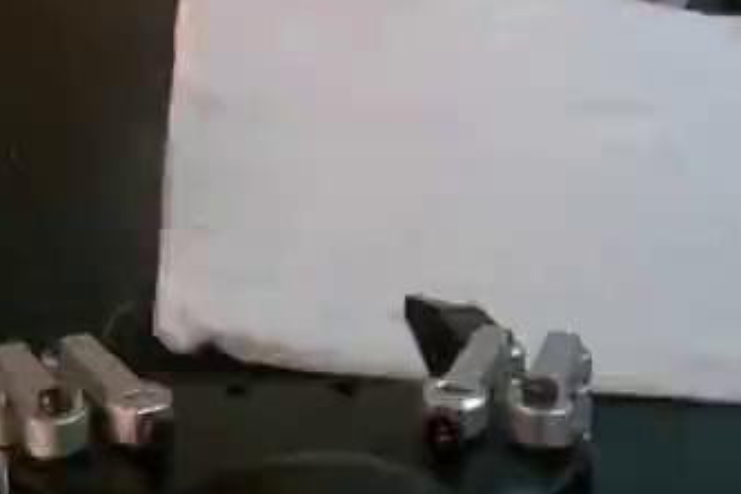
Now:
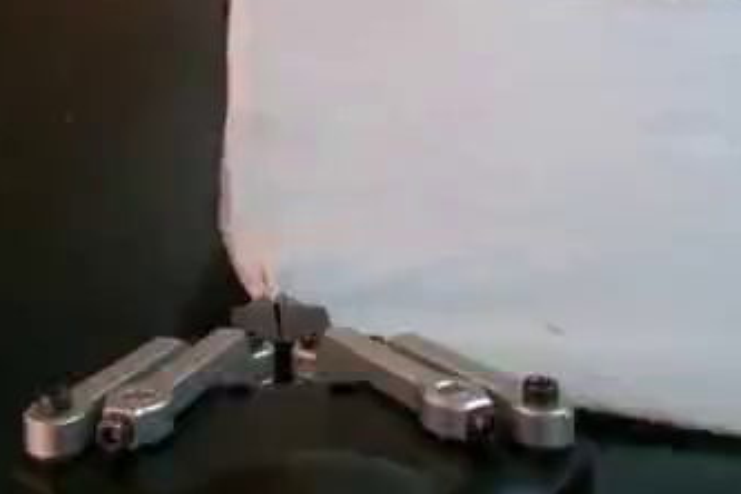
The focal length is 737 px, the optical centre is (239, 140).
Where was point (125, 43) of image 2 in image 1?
[81, 57]
